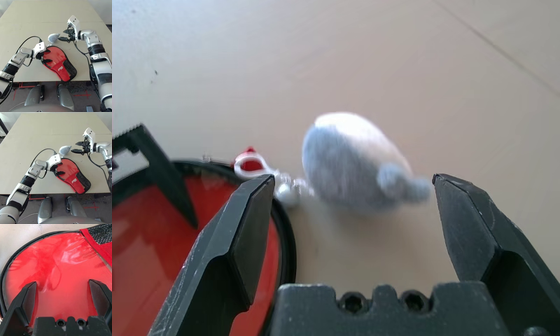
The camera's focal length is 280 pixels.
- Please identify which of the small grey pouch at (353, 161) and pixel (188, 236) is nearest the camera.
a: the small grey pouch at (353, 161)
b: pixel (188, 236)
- a
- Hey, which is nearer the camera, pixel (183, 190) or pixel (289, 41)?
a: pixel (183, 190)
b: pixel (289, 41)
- a
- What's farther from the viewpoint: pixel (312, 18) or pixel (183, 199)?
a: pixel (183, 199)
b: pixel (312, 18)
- b
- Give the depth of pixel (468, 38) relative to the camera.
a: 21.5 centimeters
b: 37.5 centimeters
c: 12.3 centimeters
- b
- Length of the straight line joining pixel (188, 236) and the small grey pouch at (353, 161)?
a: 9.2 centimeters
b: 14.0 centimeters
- b
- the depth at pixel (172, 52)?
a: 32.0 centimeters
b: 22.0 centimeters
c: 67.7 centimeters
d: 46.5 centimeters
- a
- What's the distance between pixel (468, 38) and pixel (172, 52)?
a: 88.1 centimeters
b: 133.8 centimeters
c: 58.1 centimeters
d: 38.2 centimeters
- d
